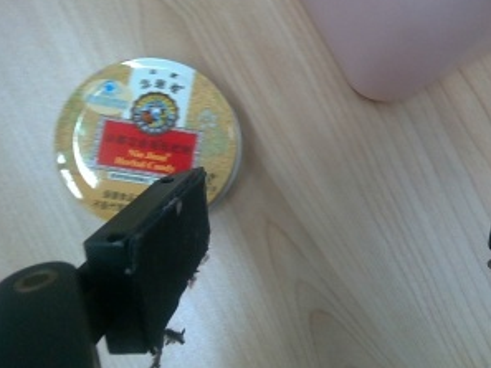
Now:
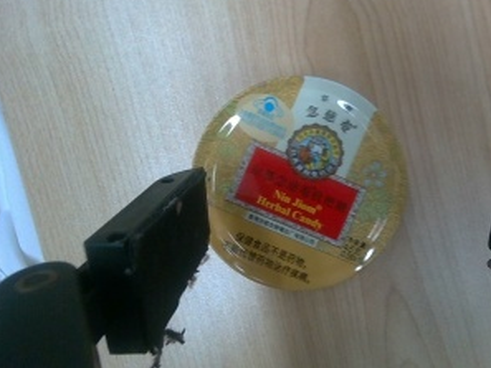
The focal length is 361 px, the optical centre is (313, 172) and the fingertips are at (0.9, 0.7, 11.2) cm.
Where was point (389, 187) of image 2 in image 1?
[221, 126]
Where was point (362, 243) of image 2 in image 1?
[211, 174]
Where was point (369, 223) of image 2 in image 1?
[212, 157]
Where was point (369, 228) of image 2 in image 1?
[213, 161]
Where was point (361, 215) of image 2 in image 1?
[204, 152]
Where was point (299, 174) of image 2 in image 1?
[145, 132]
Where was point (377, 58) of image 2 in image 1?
[205, 44]
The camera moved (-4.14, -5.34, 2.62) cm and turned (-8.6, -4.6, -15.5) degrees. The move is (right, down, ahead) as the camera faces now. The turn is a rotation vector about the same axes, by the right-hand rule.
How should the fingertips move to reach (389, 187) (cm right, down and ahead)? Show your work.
Match in image 1: (221, 126)
Lens distortion: small
With the camera's turn undone = (221, 126) rotated by (8.6, 4.6, 15.5) degrees = (272, 51)
Disparity in y = 51 − 187 = -136 px
Pixels from centre = 51 − 172 = -121 px
Depth = (focal length × move down − pixels from centre × move ahead) ÷ disparity = (361 × (-5.34) − (-121) × 2.62) ÷ (-136) = (-1927.74 − (-317.02)) ÷ (-136) = -1610.72 ÷ (-136) = 11.8 cm
Right of the camera = (x − centre x) × depth ÷ focal length = (389 − 313) × 11.8 ÷ 361 = 2.5 cm
Down from the camera = (y − centre y) × depth ÷ focal length = (187 − 172) × 11.8 ÷ 361 = 0.5 cm
From the fingertips = (right, down, depth) − fingertips = (2.5, 0.5, 11.8) − (0.9, 0.7, 11.2) = (1.6, -0.2, 0.6) cm
Would the fingertips close on that exact spot? maybe
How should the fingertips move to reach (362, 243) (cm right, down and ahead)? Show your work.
Match in image 1: (211, 174)
Lens distortion: small
With the camera's turn undone = (211, 174) rotated by (8.6, 4.6, 15.5) degrees = (250, 97)
Disparity in y = 97 − 243 = -146 px
Pixels from centre = 97 − 172 = -75 px
Depth = (focal length × move down − pixels from centre × move ahead) ÷ disparity = (361 × (-5.34) − (-75) × 2.62) ÷ (-146) = (-1927.74 − (-196.5)) ÷ (-146) = -1731.24 ÷ (-146) = 11.9 cm
Right of the camera = (x − centre x) × depth ÷ focal length = (362 − 313) × 11.9 ÷ 361 = 1.6 cm
Down from the camera = (y − centre y) × depth ÷ focal length = (243 − 172) × 11.9 ÷ 361 = 2.3 cm
From the fingertips = (right, down, depth) − fingertips = (1.6, 2.3, 11.9) − (0.9, 0.7, 11.2) = (0.7, 1.6, 0.7) cm
Would the fingertips close on that exact spot? maybe
